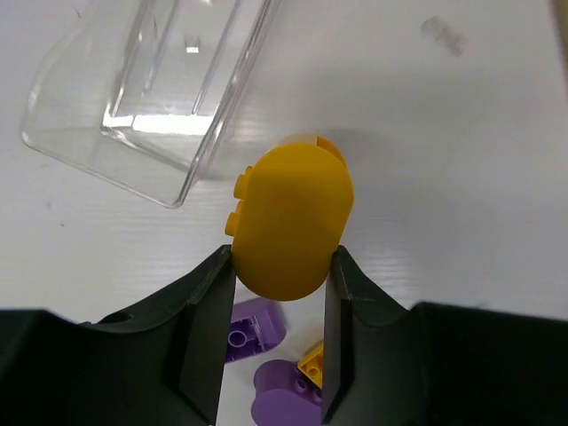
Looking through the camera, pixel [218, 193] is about two hundred thirty-four millimetres away.
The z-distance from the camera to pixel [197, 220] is two hundred thirty-nine millimetres.
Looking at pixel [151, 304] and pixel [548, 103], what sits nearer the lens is pixel [151, 304].
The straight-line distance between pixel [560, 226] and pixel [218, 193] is two hundred forty-three millimetres.
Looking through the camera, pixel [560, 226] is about two hundred forty-six millimetres away.
